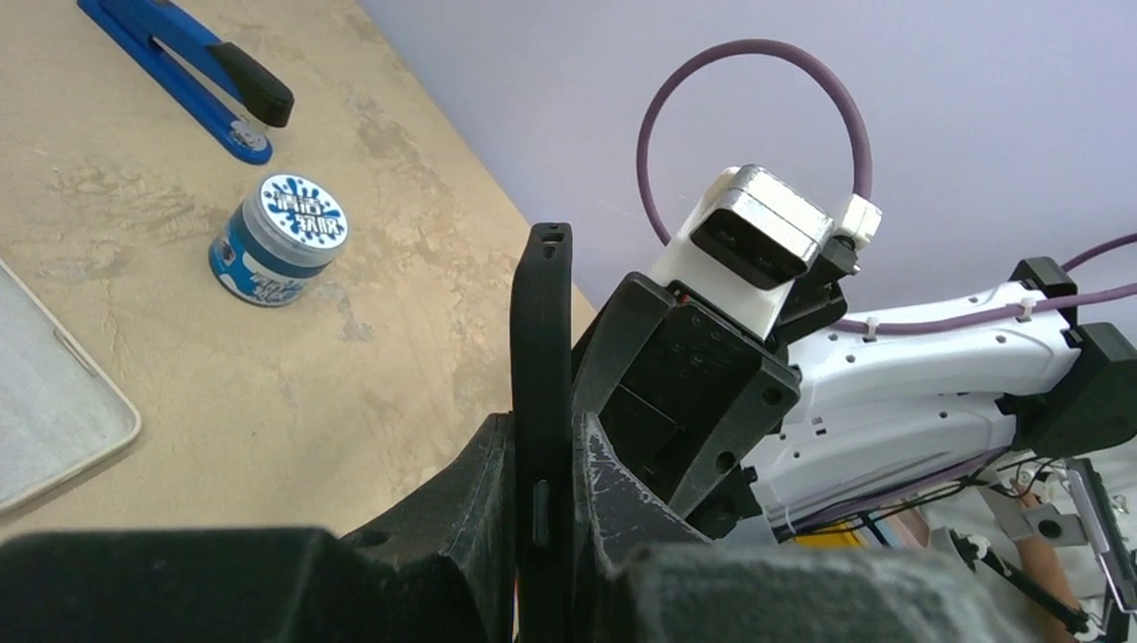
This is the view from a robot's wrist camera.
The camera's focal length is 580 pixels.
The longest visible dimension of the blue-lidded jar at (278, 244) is 8.9 centimeters.
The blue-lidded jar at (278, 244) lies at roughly 35.1 centimeters from the camera.
